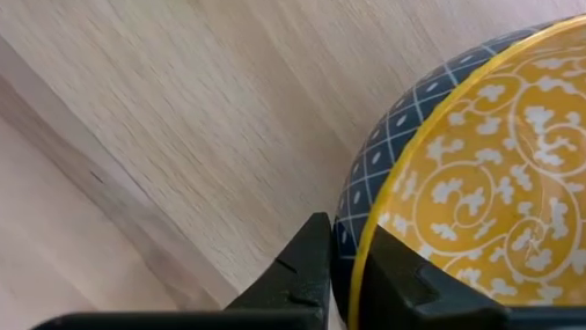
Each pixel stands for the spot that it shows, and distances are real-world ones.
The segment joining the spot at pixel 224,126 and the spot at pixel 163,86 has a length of 2.4 cm.
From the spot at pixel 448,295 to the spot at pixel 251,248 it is 8.9 cm.
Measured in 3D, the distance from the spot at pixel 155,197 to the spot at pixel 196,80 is 4.3 cm.
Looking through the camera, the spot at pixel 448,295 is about 6.1 cm away.
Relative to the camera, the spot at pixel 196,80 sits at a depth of 12.9 cm.
